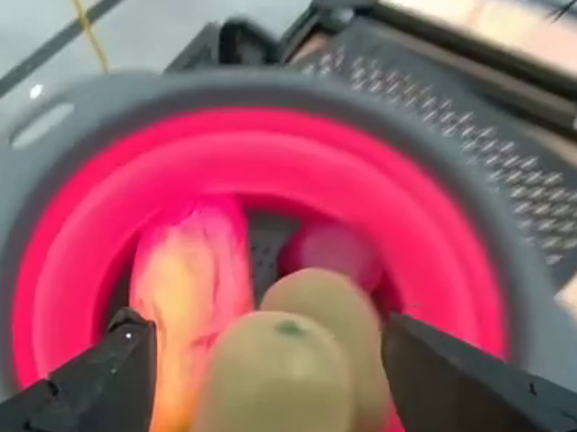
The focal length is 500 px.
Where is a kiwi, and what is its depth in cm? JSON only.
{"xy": [315, 293], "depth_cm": 17.9}
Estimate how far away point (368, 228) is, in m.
0.229
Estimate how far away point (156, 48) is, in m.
1.802
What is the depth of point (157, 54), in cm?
178.3
